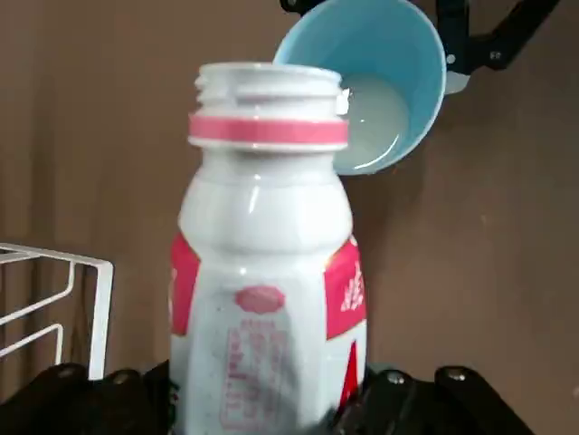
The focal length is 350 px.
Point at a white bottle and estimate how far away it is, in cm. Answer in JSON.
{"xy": [268, 271], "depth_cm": 7.6}
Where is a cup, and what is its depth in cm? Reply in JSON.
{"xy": [380, 90], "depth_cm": 21.3}
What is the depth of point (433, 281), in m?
0.226
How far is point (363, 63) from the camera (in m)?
0.201
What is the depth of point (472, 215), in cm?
21.9
